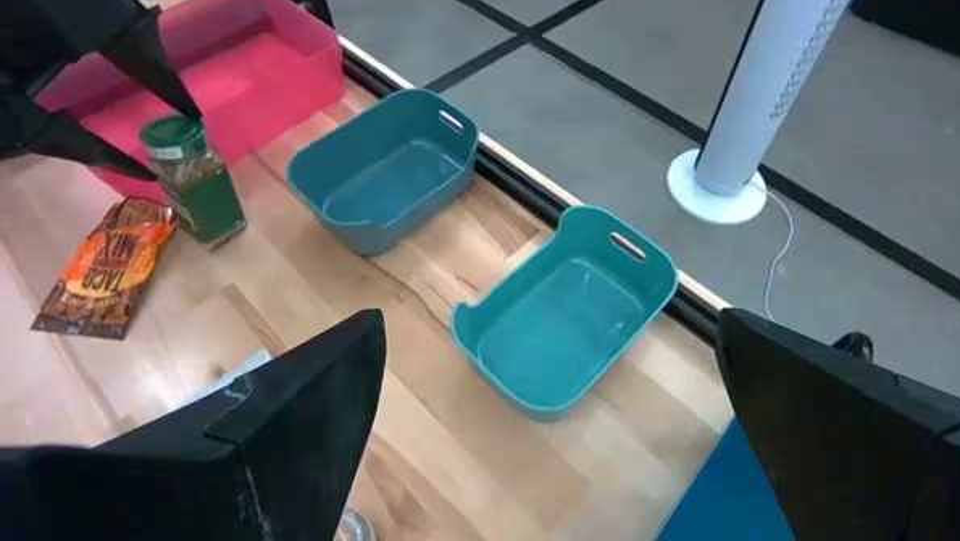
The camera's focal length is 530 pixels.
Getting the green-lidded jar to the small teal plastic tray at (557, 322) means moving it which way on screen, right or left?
right

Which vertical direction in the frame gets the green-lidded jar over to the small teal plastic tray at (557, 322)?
down

